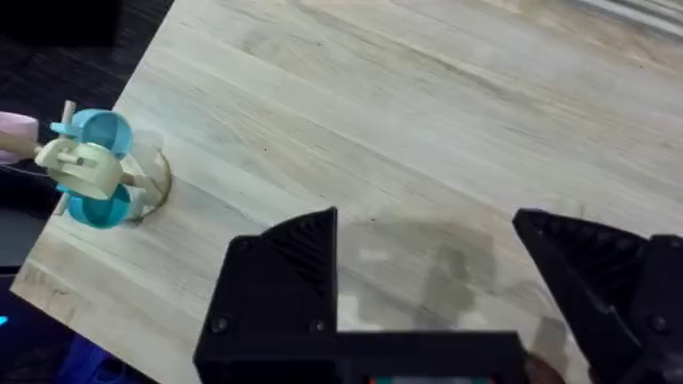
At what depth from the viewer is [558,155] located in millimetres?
449

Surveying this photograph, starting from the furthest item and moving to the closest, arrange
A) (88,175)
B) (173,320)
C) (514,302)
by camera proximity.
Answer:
(173,320), (514,302), (88,175)

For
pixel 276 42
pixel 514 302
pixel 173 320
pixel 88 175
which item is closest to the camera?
pixel 88 175

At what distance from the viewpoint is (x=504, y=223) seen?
1.453ft

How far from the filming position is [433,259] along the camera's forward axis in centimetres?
44.5

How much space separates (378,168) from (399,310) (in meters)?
0.168

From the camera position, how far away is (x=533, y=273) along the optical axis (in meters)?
0.431

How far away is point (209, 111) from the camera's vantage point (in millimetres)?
505

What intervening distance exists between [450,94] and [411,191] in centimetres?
13.0

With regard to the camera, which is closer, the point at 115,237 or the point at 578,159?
the point at 578,159

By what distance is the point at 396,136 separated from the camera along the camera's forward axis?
0.473 metres

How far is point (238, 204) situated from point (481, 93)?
1.070ft

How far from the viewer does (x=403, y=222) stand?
1.494 feet

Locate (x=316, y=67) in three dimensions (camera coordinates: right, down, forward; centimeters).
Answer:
(-2.8, -16.5, 49.8)

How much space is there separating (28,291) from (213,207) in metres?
0.262

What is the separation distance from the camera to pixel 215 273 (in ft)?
1.542

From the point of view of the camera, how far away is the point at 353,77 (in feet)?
1.610

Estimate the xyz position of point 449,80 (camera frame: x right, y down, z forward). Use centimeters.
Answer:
(13.7, -14.2, 47.7)

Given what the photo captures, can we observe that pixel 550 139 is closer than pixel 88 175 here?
No

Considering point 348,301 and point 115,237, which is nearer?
point 348,301

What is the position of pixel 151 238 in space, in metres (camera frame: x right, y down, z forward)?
(-0.234, 0.053, 0.486)

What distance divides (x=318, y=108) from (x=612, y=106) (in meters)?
0.345

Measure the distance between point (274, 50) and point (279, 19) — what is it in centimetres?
4.4
